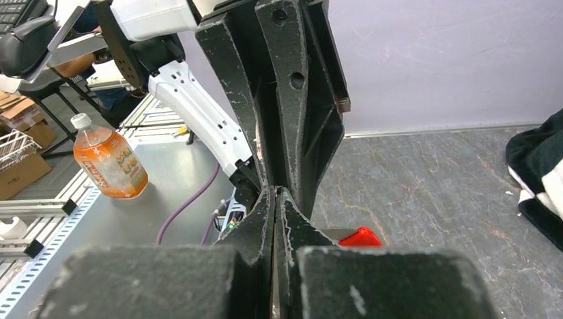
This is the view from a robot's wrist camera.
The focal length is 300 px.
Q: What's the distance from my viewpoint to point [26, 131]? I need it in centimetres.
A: 234.7
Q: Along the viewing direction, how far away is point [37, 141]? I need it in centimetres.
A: 240.7
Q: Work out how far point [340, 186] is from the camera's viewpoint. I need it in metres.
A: 0.589
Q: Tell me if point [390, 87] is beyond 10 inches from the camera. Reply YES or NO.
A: YES
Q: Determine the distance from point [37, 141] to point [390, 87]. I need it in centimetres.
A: 284.8
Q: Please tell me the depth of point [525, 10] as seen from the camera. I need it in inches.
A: 21.9
